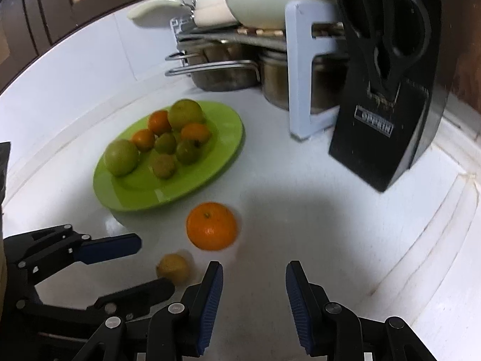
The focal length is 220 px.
[request] Depth comparison between the large round orange seen at (210, 224) and the lime-green plate seen at (140, 190): which is farther?
[reply] the lime-green plate
[request] Would you mind estimating how wide the large round orange seen at (210, 224) is? Round it. Say it as you would aloud.
[reply] four centimetres
